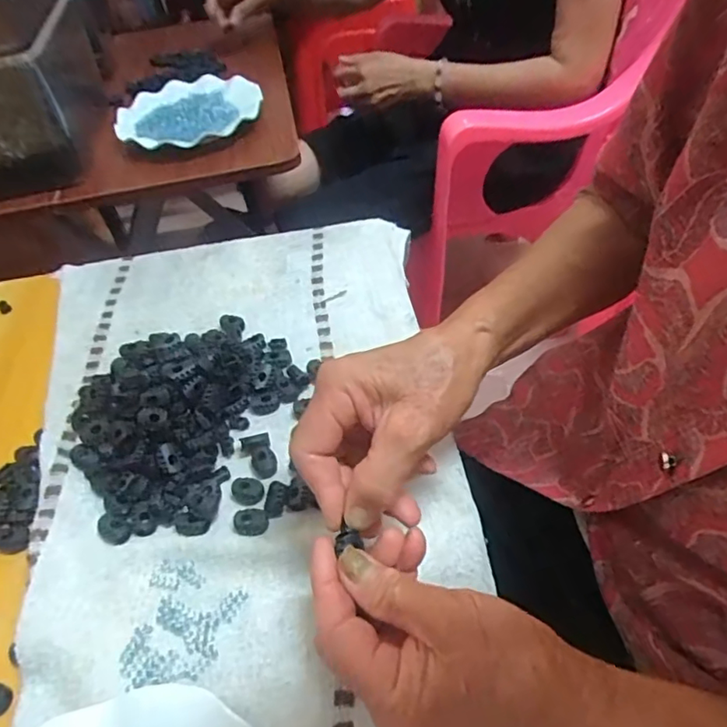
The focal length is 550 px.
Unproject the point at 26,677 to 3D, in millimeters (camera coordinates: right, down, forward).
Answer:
(-189, 176, 306)

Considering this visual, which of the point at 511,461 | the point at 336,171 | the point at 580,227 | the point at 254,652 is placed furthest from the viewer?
the point at 336,171

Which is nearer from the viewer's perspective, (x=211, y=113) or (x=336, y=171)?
(x=211, y=113)

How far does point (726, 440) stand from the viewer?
247mm

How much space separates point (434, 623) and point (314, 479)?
88 millimetres

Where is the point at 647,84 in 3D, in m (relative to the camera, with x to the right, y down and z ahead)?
(0.170, -0.167, 0.325)

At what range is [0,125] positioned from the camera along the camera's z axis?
66.4cm

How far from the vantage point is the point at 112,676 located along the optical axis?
0.990ft

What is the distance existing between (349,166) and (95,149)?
36.9cm

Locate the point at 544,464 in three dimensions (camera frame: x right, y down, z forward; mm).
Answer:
(137, 76, 414)

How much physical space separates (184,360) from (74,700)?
0.222 metres

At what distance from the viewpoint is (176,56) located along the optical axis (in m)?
0.842

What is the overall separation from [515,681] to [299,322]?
0.335 metres

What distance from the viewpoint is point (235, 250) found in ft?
1.865

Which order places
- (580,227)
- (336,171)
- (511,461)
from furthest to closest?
(336,171) > (511,461) > (580,227)

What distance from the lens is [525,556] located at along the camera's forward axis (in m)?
0.483

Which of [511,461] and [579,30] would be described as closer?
[511,461]

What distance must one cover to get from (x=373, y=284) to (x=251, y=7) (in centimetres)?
61.6

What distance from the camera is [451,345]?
288 mm

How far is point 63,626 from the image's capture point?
1.033 ft

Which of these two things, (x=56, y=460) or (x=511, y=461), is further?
(x=511, y=461)

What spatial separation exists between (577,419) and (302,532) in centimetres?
21.7

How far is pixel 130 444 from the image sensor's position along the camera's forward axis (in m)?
0.383
